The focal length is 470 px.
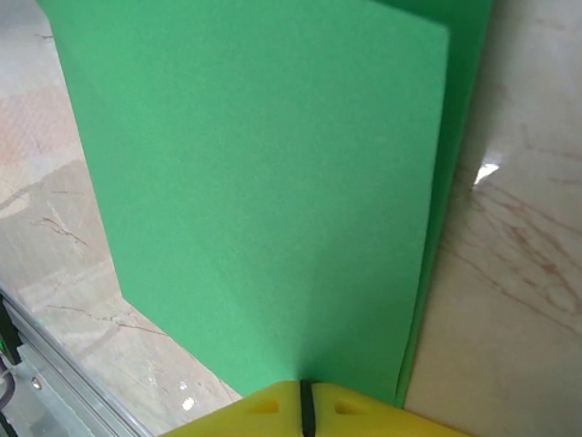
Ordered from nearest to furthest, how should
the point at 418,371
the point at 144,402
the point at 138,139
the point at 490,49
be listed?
the point at 490,49
the point at 418,371
the point at 138,139
the point at 144,402

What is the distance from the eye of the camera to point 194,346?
124mm

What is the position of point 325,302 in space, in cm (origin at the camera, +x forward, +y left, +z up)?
(7.6, -0.6, -1.4)

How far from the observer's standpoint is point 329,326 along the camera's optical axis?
0.079 m

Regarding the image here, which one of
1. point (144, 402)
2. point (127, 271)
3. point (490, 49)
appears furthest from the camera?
point (144, 402)

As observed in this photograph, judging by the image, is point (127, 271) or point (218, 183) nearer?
point (218, 183)

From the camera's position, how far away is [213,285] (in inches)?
3.98

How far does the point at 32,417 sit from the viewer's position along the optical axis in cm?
46.7

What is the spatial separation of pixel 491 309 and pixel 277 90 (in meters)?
0.040

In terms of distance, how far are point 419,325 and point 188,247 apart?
5.4 centimetres

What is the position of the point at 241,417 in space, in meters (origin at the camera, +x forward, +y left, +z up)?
(0.074, 0.008, -0.031)

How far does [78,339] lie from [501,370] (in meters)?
0.201

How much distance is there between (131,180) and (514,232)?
0.084 m

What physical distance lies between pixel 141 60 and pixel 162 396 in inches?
4.85

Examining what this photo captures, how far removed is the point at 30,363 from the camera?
1.102 feet

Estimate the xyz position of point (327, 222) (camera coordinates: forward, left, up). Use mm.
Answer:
(68, -5, -1)

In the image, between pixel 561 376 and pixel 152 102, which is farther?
pixel 152 102

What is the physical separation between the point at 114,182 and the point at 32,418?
470 mm

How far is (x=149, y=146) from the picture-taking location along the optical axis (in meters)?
0.095

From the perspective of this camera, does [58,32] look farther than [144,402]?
No

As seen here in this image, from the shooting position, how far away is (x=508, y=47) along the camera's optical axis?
0.043 meters

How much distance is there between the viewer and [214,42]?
6.9cm

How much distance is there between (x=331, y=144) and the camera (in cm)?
6.2
